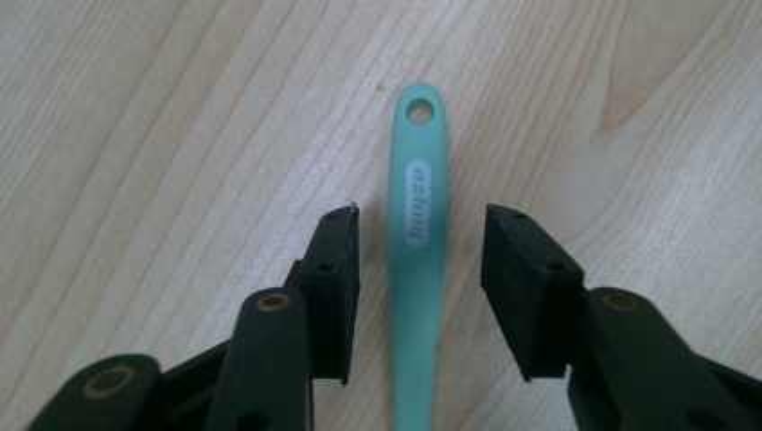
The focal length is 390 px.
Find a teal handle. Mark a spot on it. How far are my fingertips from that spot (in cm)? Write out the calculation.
Where the fingertips would meet: at (414, 241), depth ≈ 11.4 cm
Teal handle: at (419, 191), depth ≈ 11.5 cm
Ahead = object depth - fingertip depth = 11.5 - 11.4 = 0.1 cm
Right of the fingertips ≈ 0.2 cm
Down from the fingertips ≈ -1.5 cm
Straight-line distance = √(ahead² + right² + down²) = √(0.1² + 0.2² + (-1.5)²) = 1.5 cm
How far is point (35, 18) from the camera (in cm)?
12.1
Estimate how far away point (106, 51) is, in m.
0.121
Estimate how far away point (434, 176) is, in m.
0.115
